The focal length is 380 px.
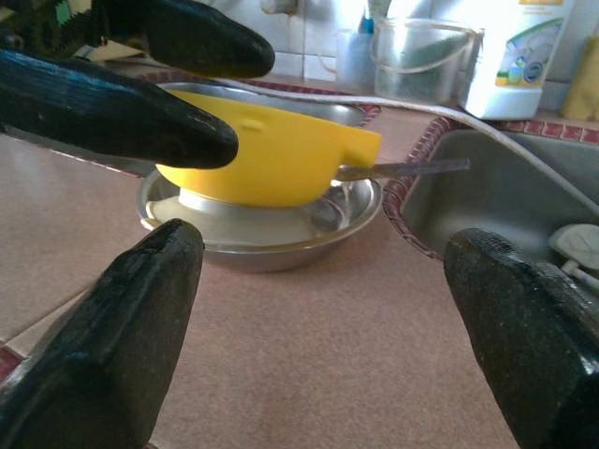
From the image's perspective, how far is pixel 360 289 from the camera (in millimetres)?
200

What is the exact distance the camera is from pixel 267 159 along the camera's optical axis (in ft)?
0.553

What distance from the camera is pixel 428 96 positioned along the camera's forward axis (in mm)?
460

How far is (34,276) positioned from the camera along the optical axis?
0.208 m

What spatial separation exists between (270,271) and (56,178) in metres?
0.220

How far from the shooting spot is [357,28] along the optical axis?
0.505m

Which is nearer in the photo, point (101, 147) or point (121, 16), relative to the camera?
point (101, 147)

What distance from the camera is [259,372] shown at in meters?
0.157

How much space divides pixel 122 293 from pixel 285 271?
0.151 m

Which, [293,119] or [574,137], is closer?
[293,119]

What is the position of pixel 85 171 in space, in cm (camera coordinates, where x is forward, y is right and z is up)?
(31.9, -18.2, 4.0)

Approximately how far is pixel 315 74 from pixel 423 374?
56.2 centimetres

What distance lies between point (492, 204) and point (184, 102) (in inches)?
18.82

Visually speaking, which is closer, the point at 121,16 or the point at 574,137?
the point at 121,16

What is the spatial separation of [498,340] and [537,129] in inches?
18.22

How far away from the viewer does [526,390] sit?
0.220 ft

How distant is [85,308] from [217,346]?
0.115 m

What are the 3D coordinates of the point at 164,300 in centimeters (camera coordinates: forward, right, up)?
(7.1, -2.6, -1.6)

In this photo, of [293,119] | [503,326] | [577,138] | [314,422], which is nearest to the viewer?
[503,326]

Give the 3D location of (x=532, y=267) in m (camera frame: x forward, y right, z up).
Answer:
(0.072, 0.044, -0.009)

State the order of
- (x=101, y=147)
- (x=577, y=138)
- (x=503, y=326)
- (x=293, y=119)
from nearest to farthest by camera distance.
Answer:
(x=503, y=326)
(x=101, y=147)
(x=293, y=119)
(x=577, y=138)

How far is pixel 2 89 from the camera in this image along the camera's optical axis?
9.2 cm

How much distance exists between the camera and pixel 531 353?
65mm
